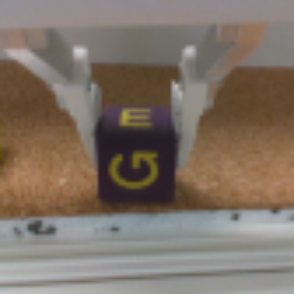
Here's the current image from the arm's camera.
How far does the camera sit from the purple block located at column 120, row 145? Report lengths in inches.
6.6

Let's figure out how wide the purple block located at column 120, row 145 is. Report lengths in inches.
1.3

